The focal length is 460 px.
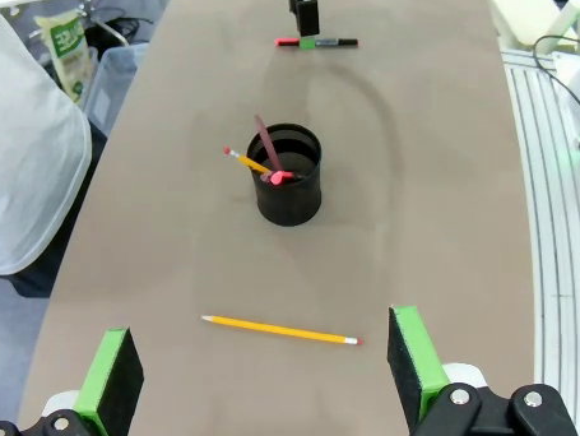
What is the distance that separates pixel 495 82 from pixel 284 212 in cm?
40.9

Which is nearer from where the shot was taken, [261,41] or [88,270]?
[88,270]

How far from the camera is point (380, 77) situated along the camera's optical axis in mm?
676

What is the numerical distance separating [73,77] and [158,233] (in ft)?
4.919

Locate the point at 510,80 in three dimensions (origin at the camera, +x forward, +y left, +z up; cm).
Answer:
(83.4, -44.9, 27.0)

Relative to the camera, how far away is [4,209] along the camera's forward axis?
0.595 metres

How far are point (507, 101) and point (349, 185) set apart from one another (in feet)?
0.975

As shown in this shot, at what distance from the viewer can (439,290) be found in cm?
52.4

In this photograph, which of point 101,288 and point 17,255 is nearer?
point 101,288

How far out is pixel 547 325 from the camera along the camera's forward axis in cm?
61.7

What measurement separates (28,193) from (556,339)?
0.835m

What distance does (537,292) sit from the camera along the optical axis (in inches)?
25.26

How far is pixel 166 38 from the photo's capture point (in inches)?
29.37

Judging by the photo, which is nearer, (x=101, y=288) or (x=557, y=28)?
(x=101, y=288)

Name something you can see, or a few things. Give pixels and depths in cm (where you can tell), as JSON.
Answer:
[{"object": "black mesh pen holder", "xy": [296, 170]}, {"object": "yellow-orange pencil", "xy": [282, 330], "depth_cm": 50.9}, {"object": "pink-red cap", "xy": [286, 41], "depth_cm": 71.2}]

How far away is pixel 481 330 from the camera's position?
0.497 metres

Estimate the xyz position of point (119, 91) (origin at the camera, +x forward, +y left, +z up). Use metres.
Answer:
(1.934, 0.767, 0.572)

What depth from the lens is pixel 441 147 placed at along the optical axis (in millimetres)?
613
